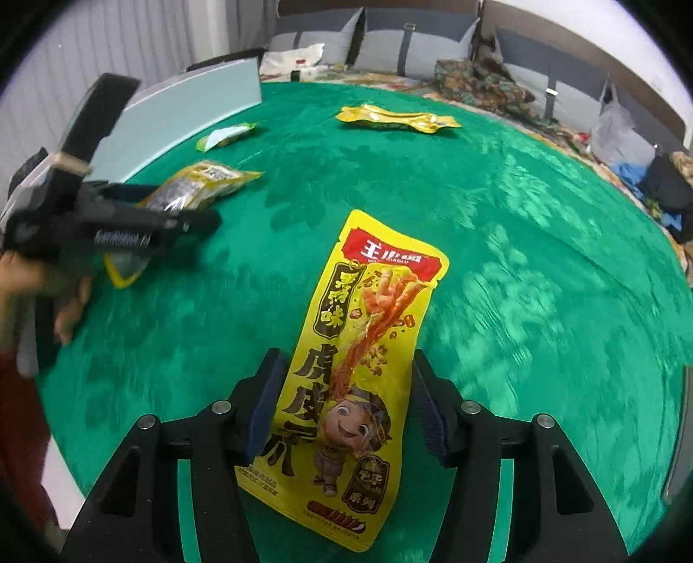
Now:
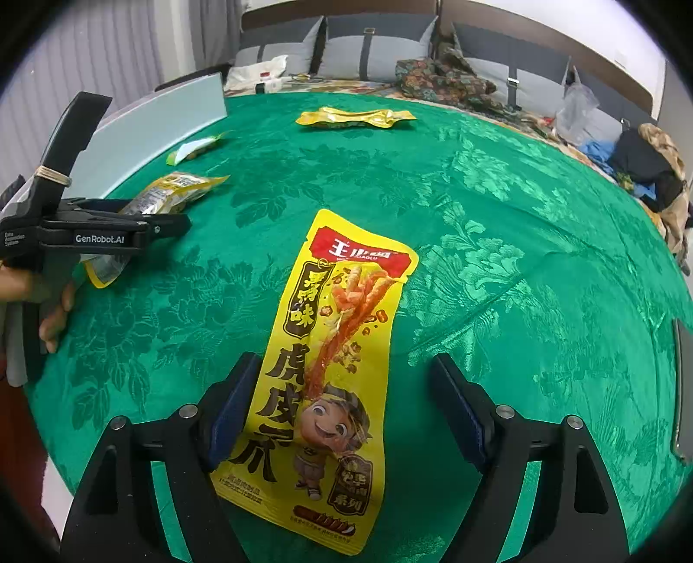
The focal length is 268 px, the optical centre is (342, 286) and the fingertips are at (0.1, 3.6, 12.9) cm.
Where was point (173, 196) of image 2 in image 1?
[204, 190]
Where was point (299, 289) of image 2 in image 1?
[330, 289]
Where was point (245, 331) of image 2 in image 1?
[272, 330]
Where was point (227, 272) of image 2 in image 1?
[257, 272]
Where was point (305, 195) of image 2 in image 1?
[345, 201]
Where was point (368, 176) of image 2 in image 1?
[410, 187]
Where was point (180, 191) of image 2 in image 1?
[211, 184]
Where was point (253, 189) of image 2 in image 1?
[288, 189]
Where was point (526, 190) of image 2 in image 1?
[565, 217]
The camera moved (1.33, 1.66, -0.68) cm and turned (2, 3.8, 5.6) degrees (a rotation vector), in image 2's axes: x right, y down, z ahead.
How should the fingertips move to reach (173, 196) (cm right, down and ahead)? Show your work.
Match in image 1: (204, 190)
Lens distortion: too large to triangulate
Depth by eye ≈ 18.7 cm
Right of the camera ≈ -14.5 cm
Down from the camera ≈ -7.7 cm
Offset = (right, down, depth) - fingertips = (-14.5, -7.7, 18.7) - (0.1, 3.6, 12.9) = (-14.6, -11.3, 5.8) cm
Between the fingers? no
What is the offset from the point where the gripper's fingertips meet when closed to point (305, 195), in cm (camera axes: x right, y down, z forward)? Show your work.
Match in image 1: (345, 201)
Lens distortion: too large to triangulate
Depth by eye ≈ 20.7 cm
Right of the camera ≈ -3.0 cm
Down from the camera ≈ -7.4 cm
Offset = (right, down, depth) - fingertips = (-3.0, -7.4, 20.7) - (0.1, 3.6, 12.9) = (-3.1, -11.0, 7.8) cm
Between the fingers? no
